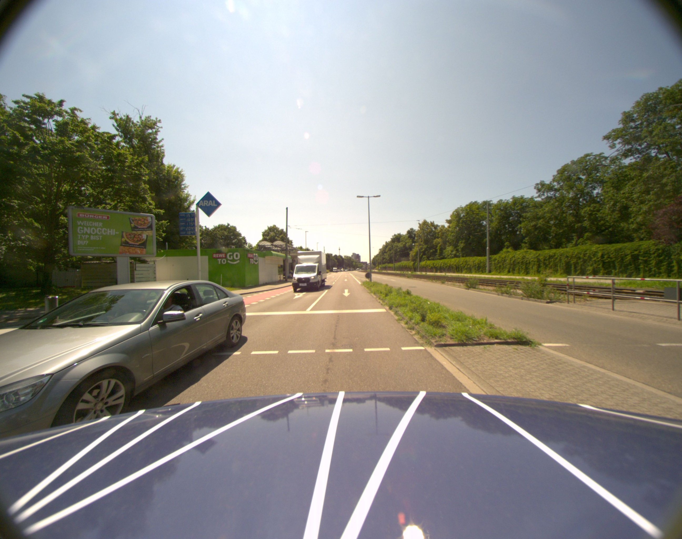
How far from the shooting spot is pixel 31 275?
21.8 meters

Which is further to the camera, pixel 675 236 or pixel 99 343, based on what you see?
pixel 675 236

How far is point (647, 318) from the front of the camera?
6.88m

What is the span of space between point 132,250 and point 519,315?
68.6 feet

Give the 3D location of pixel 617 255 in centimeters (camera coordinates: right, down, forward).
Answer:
(2187, -134, 1901)

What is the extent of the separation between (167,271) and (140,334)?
2480 centimetres

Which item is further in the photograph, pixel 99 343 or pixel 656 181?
pixel 656 181

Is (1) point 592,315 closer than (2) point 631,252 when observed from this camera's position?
Yes

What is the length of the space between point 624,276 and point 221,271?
33868 millimetres

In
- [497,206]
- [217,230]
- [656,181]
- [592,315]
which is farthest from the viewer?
[217,230]

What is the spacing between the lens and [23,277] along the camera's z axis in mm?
21804

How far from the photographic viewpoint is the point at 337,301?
12491mm

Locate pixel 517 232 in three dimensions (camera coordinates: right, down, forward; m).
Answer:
(31.50, -7.09, 42.93)

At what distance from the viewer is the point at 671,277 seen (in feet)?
52.3

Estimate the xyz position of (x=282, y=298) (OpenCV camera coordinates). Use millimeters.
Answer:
(-3833, 1670, 15308)

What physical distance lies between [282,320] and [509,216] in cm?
4766

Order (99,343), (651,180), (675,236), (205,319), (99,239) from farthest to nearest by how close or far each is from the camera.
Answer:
(651,180)
(675,236)
(99,239)
(205,319)
(99,343)

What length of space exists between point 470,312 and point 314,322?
5517mm

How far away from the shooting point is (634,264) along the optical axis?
58.9 feet

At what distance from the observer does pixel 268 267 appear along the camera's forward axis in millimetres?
30412

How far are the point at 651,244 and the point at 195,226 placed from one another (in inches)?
1337

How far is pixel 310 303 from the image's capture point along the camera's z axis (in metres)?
12.1

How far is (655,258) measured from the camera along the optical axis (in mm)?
16753
